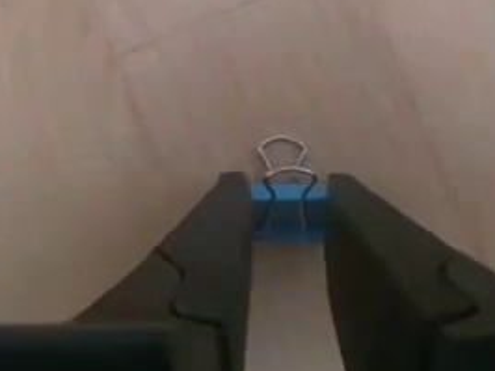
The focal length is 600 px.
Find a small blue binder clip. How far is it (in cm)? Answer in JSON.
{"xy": [289, 196], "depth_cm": 10.2}
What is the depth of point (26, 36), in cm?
10.6
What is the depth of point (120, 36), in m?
0.11
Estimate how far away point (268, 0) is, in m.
0.11
